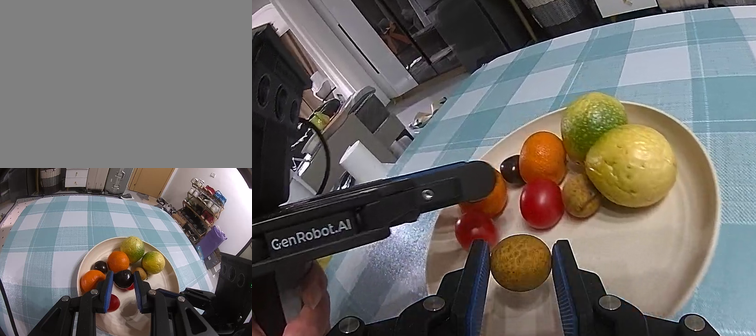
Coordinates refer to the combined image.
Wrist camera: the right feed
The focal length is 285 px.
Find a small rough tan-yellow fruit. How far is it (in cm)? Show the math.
Pixel: (519, 263)
Endpoints: (521, 234), (521, 292)
Size in pixels = 292 - 234 = 58 px
Real size ~ 2.5 cm
Distance = focal length * real size / size in pixels = 285 * 2.5 / 58 = 12.3 cm
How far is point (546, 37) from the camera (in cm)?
162.5
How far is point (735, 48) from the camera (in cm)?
19.2
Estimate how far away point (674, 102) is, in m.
0.193
